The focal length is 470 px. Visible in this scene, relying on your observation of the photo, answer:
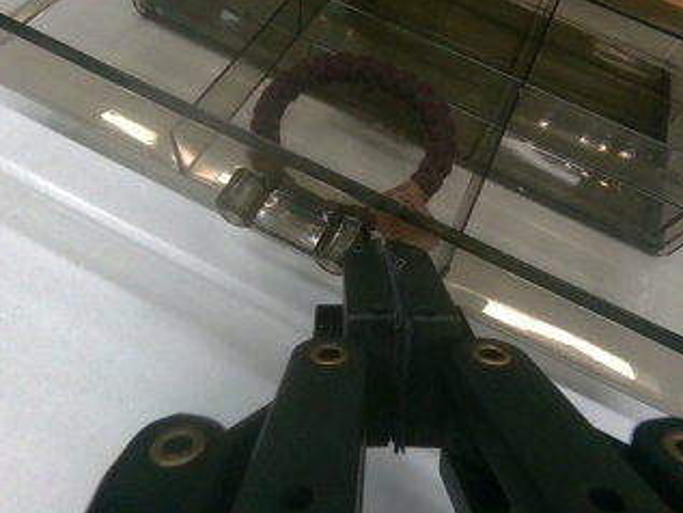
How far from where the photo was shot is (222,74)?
7.40 inches

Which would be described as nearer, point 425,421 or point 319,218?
point 425,421

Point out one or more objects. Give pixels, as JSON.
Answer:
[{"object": "bracelet", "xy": [354, 65]}, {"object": "clear bar handle", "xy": [289, 214]}]

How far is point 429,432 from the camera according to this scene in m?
0.077

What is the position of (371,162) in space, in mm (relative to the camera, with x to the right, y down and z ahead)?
(11, -36, 178)

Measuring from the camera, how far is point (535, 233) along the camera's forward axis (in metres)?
0.174

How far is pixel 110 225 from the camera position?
5.73 inches

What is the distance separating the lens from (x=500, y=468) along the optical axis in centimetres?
5.4

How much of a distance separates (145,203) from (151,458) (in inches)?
4.48

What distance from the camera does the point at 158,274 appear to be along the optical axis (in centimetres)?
14.0

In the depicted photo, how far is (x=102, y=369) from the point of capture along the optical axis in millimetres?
124

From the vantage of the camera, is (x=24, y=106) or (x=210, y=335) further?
(x=24, y=106)

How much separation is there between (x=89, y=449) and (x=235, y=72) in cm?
14.7

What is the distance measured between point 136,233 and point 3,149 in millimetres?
56

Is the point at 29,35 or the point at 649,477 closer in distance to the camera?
the point at 649,477

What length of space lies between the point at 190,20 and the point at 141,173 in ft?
0.257

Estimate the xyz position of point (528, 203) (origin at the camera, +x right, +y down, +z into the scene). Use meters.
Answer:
(0.072, -0.020, 0.181)

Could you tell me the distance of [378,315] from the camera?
76mm
